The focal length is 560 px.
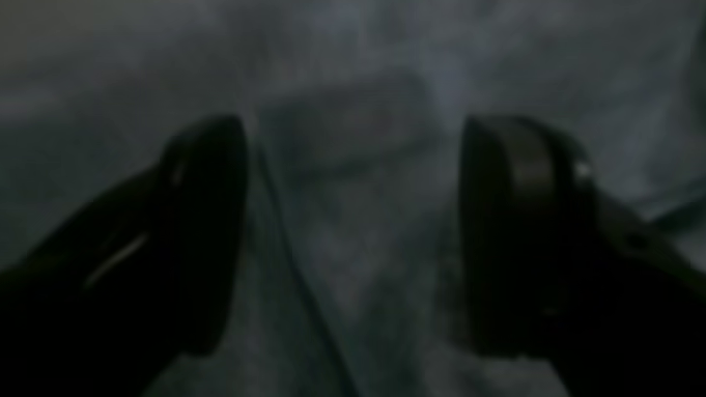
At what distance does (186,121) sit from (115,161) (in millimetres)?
21

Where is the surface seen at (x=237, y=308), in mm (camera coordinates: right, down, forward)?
(-30, 29, 149)

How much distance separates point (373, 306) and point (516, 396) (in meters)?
0.045

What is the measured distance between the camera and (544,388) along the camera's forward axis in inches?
5.88

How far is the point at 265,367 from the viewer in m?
0.149

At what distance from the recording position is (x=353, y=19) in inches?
5.95

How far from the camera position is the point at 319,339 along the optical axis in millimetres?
149

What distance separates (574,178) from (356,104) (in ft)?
0.261

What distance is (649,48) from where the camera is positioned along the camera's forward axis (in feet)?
0.494

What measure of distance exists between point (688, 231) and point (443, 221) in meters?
0.069

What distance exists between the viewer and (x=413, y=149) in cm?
15.0

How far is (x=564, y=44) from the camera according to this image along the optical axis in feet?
0.492

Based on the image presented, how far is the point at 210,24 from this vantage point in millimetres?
152

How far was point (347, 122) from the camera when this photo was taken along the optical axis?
0.150 metres

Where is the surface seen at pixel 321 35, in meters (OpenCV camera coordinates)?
(-0.008, -0.044, 0.151)

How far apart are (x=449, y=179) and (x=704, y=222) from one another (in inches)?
2.84

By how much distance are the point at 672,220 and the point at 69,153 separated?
162mm

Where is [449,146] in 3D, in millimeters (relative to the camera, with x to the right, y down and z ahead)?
(26, -14, 150)
